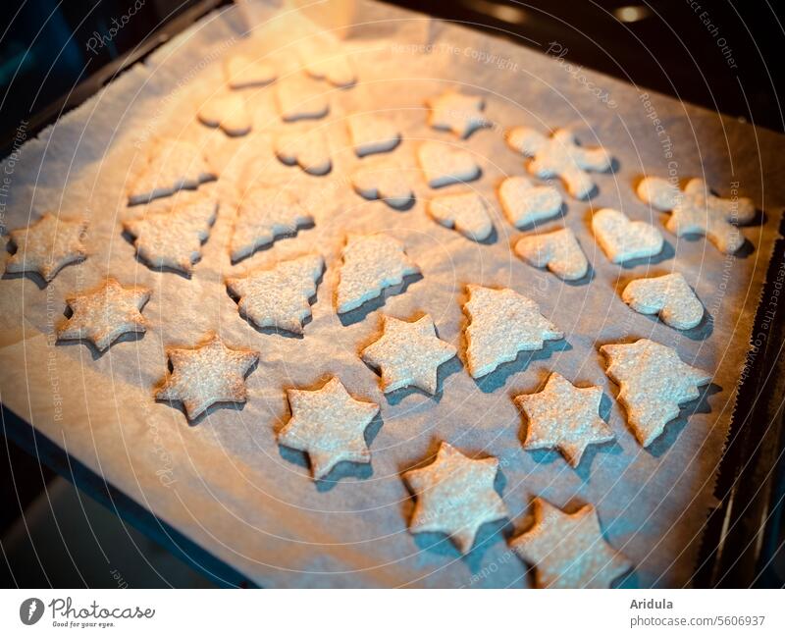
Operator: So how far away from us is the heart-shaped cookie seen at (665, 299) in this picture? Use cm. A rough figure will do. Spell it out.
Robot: Fifty-seven centimetres
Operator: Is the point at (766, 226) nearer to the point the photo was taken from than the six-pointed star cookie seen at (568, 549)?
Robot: No
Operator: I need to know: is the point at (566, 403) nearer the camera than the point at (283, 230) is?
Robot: Yes
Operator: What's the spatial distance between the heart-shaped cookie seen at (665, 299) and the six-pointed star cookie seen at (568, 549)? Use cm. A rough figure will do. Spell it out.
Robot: Sixteen centimetres
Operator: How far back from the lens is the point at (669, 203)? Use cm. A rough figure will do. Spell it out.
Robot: Sixty-three centimetres
